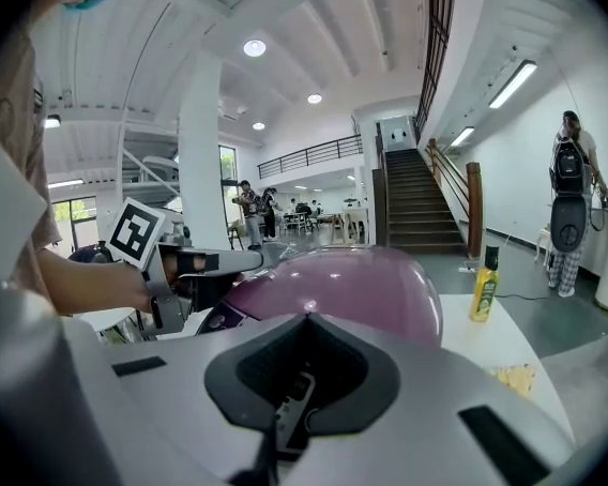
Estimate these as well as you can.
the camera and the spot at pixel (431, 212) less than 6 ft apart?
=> no
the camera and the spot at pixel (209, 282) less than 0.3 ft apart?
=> no
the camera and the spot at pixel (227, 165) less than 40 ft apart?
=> yes
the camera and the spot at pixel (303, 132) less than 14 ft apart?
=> no
